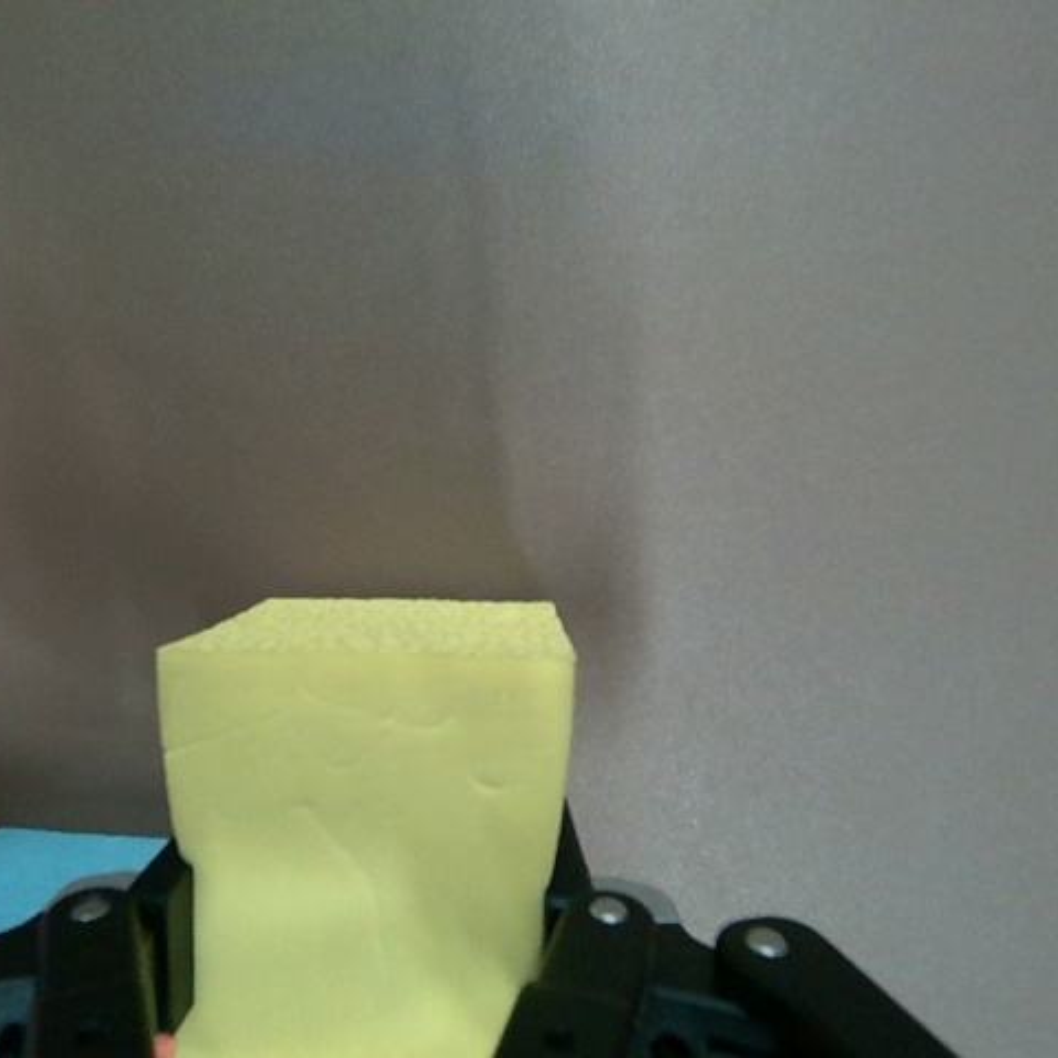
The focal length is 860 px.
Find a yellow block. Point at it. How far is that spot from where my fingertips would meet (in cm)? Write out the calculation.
Where the fingertips would meet: pixel (385, 861), depth ≈ 16.4 cm
Yellow block: pixel (366, 750), depth ≈ 11.8 cm
Forward = object depth − fingertip depth = 11.8 − 16.4 = -4.6 cm
Right of the fingertips ≈ 0.0 cm
Down from the fingertips ≈ -3.3 cm
Total distance = √(forward² + right² + down²) = √((-4.6)² + 0.0² + (-3.3)²) = 5.7 cm
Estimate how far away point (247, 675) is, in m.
0.12
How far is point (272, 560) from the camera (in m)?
0.19
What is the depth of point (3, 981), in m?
0.11
